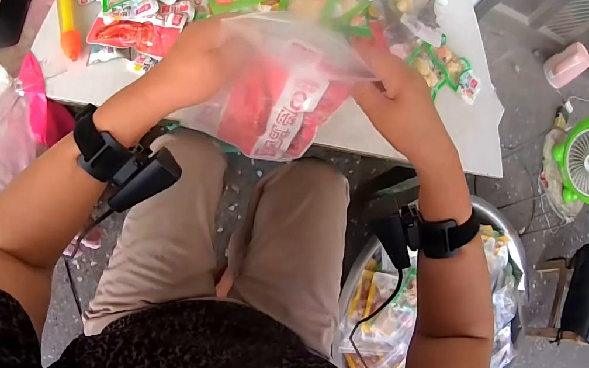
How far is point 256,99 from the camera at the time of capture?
12.78 inches

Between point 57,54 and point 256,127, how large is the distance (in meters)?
0.339

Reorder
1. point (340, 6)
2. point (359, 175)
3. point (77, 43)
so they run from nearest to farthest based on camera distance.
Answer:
1. point (77, 43)
2. point (340, 6)
3. point (359, 175)

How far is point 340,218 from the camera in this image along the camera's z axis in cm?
52.5

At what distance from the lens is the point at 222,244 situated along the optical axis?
895mm

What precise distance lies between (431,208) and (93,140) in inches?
11.27

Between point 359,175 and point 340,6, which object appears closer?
point 340,6

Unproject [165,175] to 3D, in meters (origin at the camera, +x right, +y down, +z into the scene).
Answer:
(-0.110, -0.006, 0.293)

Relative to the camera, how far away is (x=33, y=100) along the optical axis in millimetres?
393

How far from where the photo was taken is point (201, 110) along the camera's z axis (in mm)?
366

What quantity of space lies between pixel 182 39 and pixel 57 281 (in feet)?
2.681

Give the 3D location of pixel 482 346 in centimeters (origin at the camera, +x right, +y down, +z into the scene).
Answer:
(19.4, 16.9, 30.2)

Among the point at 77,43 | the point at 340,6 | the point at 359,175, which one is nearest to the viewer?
the point at 77,43

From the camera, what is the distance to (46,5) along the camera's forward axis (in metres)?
0.480

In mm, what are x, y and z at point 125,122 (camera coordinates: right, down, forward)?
(-128, -45, 248)

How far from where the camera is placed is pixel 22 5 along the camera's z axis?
452 millimetres

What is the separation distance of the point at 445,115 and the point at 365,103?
0.316 m

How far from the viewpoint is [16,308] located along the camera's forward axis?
0.619ft

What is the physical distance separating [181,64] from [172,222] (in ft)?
0.805

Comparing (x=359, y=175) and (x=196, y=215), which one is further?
(x=359, y=175)

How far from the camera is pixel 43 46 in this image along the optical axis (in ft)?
1.352

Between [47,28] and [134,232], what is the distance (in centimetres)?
34.5
